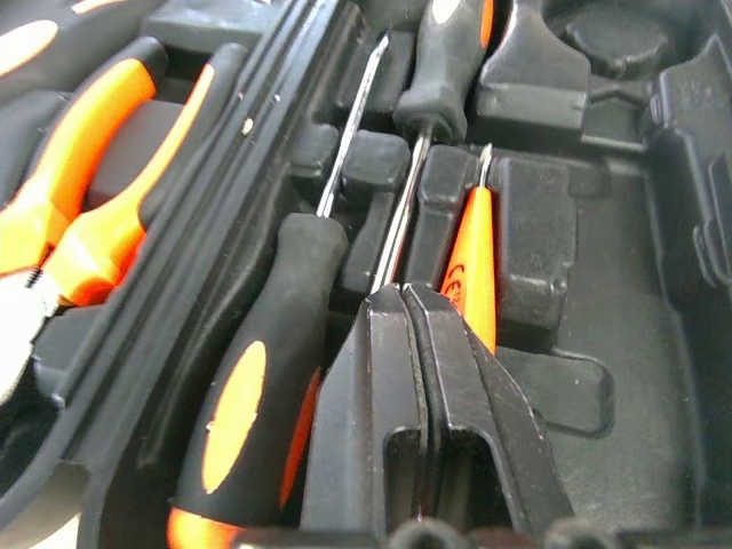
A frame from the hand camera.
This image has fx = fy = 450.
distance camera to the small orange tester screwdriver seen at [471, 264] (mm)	116
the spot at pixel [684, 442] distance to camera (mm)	111
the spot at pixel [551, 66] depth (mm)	152
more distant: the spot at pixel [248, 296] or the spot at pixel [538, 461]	spot at pixel [248, 296]
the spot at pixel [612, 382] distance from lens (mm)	119
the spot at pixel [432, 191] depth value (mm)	128
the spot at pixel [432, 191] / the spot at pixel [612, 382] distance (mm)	70
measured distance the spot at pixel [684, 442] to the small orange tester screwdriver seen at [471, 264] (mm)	68
